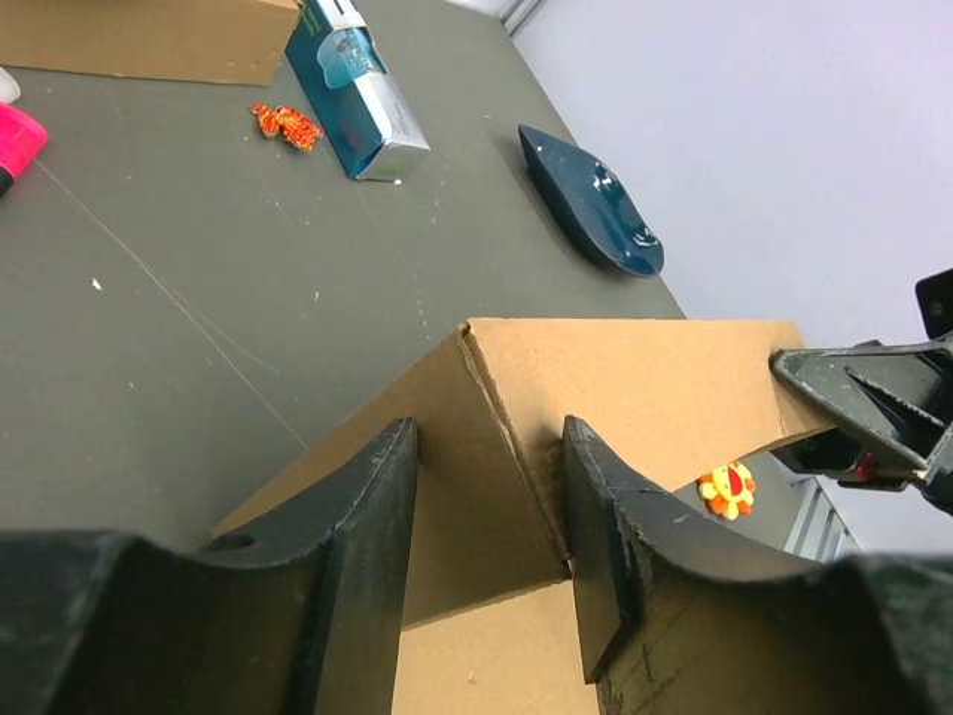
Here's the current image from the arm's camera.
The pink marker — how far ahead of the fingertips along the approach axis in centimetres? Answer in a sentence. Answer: For the fingertips to be even with the pink marker, the arm must advance 16.0 centimetres.
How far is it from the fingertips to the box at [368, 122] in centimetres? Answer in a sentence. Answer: The straight-line distance between the gripper tips and the box at [368, 122] is 31.9 centimetres.
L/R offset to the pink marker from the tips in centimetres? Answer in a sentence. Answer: Measured left/right from the fingertips, the pink marker sits 20.9 centimetres left.
